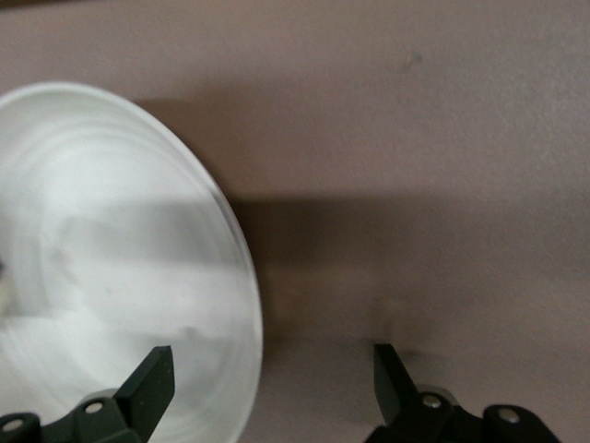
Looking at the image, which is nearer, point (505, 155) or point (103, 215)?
point (505, 155)

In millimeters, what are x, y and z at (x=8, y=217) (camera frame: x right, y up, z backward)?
(-161, 3, -197)

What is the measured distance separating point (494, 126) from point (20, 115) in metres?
0.20

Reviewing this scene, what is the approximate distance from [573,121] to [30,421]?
0.19 metres

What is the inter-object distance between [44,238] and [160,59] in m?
0.12

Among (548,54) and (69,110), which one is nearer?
(548,54)

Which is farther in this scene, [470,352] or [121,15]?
[121,15]

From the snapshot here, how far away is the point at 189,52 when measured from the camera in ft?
0.51

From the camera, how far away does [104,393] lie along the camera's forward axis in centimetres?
18.0

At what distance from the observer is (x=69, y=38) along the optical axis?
177 mm

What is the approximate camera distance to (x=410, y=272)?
13.9 cm

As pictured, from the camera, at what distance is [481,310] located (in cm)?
13.2

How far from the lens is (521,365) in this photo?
0.13 metres

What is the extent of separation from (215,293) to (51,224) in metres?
0.11

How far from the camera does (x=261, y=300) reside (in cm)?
16.2

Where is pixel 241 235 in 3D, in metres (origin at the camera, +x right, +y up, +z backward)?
(-0.025, -0.006, -0.157)

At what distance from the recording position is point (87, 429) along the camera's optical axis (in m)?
0.10

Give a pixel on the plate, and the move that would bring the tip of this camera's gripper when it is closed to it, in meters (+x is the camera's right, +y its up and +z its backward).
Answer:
(112,230), offset (-0.084, 0.056, -0.018)
